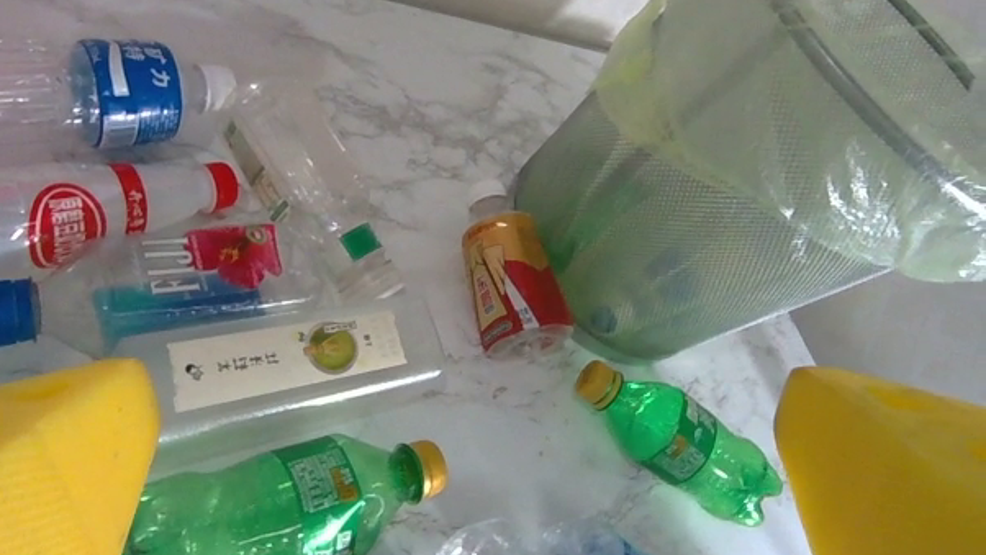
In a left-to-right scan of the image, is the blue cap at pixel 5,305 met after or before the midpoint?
Before.

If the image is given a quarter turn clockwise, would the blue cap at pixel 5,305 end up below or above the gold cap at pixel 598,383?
Above.

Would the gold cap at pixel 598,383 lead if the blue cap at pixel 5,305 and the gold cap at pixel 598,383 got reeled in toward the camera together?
No.

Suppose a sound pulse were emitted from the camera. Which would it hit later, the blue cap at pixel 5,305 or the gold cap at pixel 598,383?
The gold cap.

